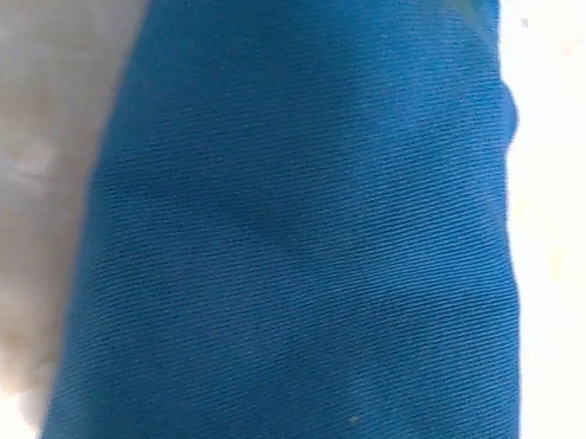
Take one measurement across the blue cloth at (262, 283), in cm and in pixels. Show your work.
Real size ≈ 13.2 cm
Edge pixels: (75, 283), (514, 283)
Size in pixels = 514 - 75 = 439 px
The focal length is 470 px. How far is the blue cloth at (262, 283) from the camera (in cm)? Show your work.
Distance from the camera = focal length * real size / size in pixels = 470 * 13.2 / 439 = 14.1 cm
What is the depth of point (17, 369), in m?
0.151
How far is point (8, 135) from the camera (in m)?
0.144
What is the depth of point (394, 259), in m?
0.134
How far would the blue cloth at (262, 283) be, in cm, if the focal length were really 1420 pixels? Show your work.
Distance from the camera = focal length * real size / size in pixels = 1420 * 13.2 / 439 = 42.7 cm
